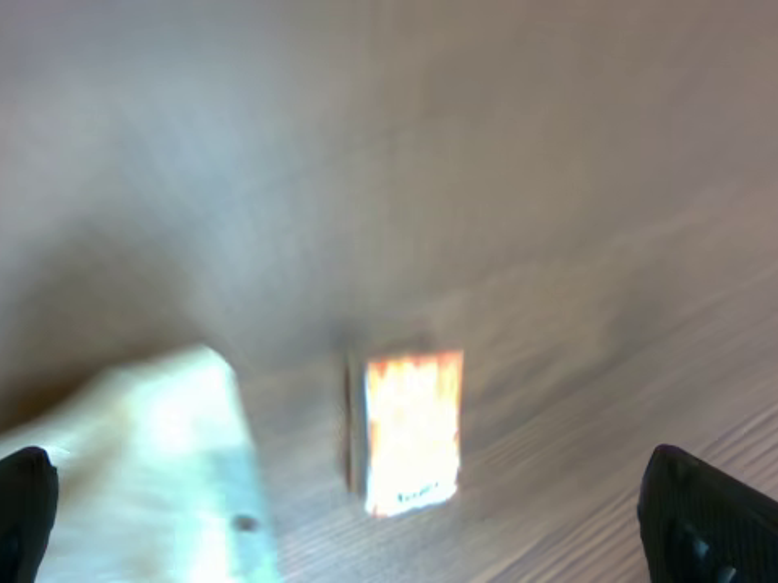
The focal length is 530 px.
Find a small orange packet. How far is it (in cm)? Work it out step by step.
Pixel: (406, 420)
Endpoints: (406, 355), (406, 510)
Span in the image = 510 - 355 = 155 px
True span ≈ 7.9 cm
Depth = focal length · true span / span in the image = 530 · 7.9 / 155 = 27.0 cm
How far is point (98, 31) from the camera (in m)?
0.233
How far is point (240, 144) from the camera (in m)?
0.255
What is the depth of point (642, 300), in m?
0.341
